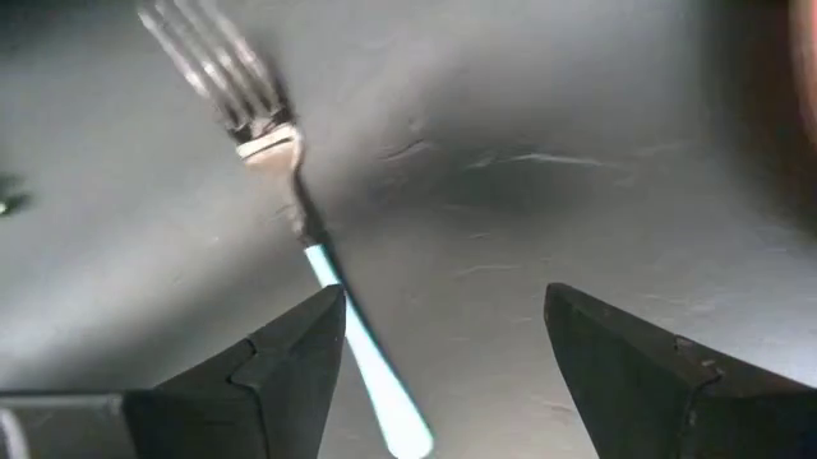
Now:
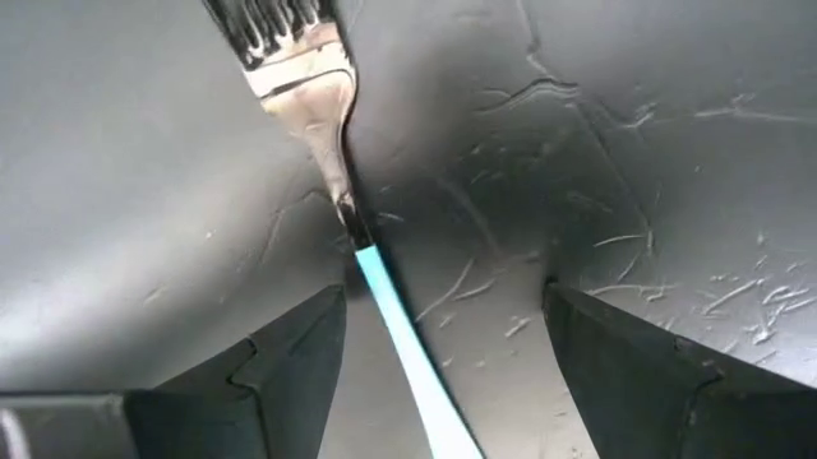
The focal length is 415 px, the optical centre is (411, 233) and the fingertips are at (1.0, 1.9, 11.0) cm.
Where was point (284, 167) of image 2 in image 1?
[259, 199]
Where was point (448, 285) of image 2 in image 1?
[382, 276]
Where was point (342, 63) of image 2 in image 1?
[291, 133]
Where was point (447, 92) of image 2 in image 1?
[361, 148]
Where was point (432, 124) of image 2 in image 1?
[353, 167]
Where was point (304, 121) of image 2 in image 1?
[271, 171]
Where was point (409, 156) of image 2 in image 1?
[341, 186]
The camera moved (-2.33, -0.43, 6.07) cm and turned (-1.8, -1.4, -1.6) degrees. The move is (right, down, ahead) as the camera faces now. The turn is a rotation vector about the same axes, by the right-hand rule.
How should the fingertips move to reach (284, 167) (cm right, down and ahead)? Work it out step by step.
Match in image 1: (259, 199)
Lens distortion: small, but the point shifts too little to triangulate reliably
Depth ≈ 11.1 cm
Right of the camera = (x - centre x) × depth / focal length = (284 - 411) × 11.1 / 415 = -3.4 cm
Down from the camera = (y - centre y) × depth / focal length = (167 - 233) × 11.1 / 415 = -1.8 cm
From the fingertips = (right, down, depth) - fingertips = (-3.4, -1.8, 11.1) - (1.0, 1.9, 11.0) = (-4.4, -3.7, 0.1) cm
Between the fingers? no
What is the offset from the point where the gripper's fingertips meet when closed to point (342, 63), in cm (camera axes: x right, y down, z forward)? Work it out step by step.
Match in image 1: (291, 133)
Lens distortion: small
Corrected for the turn = (291, 133) rotated by (1.8, 1.4, 1.6) degrees = (304, 117)
Shift in y = 117 - 63 = 54 px
Pixels from centre = 117 - 233 = -116 px
Depth = (focal length × move down - pixels from centre × move ahead) / shift = (415 × (-0.43) - (-116) × 6.07) / 54 = (-178.45 - (-704.12)) / 54 = 525.67 / 54 = 9.7 cm
Right of the camera = (x - centre x) × depth / focal length = (342 - 411) × 9.7 / 415 = -1.6 cm
Down from the camera = (y - centre y) × depth / focal length = (63 - 233) × 9.7 / 415 = -4.0 cm
From the fingertips = (right, down, depth) - fingertips = (-1.6, -4.0, 9.7) - (1.0, 1.9, 11.0) = (-2.6, -5.9, -1.3) cm
Between the fingers? no
